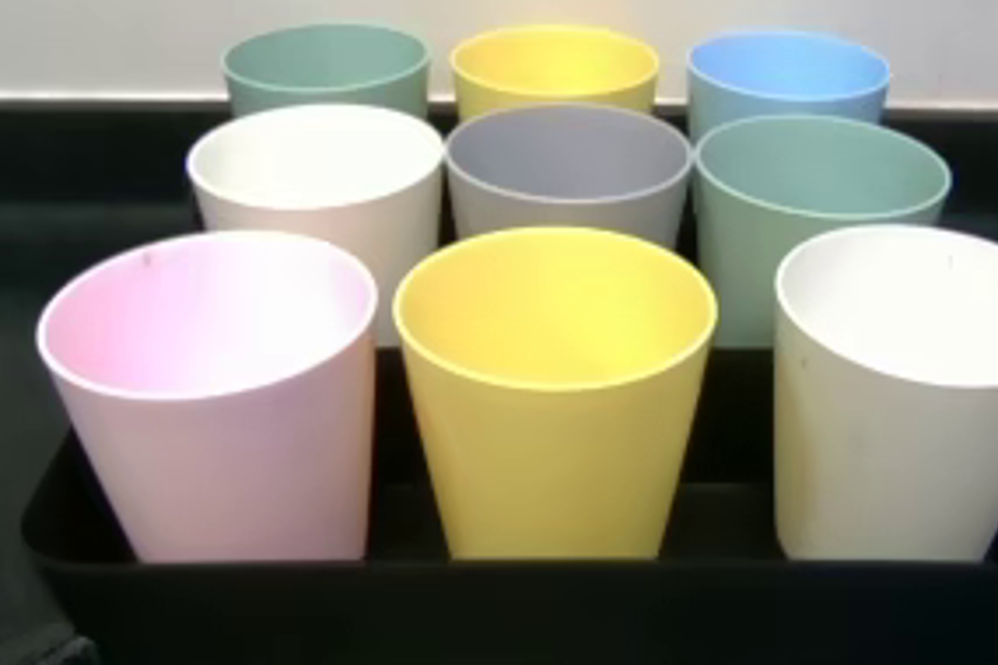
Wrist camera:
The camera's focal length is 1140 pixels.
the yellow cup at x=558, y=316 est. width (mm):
62
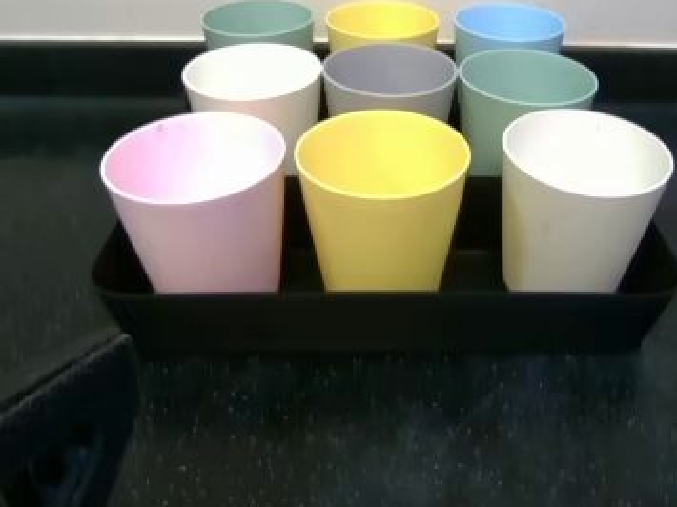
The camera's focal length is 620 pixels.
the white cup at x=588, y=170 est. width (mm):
63
